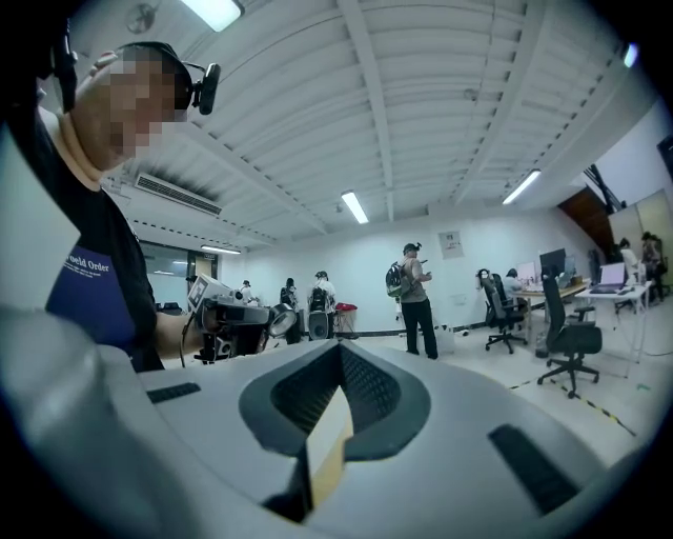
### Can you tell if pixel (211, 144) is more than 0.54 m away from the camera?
yes

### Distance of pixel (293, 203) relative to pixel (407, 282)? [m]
2.39 m

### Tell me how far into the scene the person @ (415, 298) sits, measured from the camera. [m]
1.97 m

